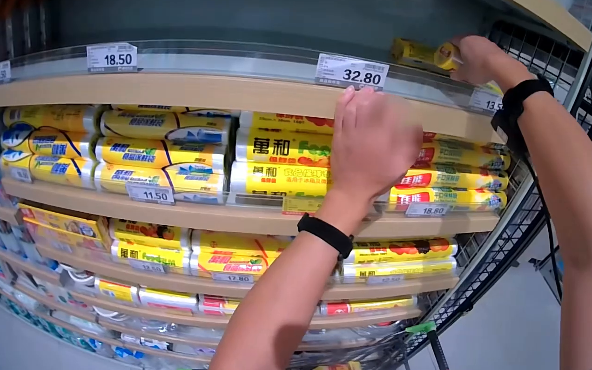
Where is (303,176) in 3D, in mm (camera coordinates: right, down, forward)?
(12, -13, 451)

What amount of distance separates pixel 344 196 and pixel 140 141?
35.9cm

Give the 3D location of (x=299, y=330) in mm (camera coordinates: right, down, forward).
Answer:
(-4, 159, 289)

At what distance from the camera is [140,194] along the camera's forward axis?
455 millimetres

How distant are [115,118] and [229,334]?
409 millimetres

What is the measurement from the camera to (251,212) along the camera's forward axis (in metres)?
0.491

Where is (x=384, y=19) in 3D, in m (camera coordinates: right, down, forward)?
(0.194, -0.397, 0.582)

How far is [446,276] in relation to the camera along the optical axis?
66.3 cm

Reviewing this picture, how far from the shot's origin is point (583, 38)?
0.854 feet

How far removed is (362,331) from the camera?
3.081 ft

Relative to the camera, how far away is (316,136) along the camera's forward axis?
0.441m

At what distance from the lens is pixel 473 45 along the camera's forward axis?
1.010 ft

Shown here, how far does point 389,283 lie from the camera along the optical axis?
2.060 feet

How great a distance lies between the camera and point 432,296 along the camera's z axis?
819 millimetres
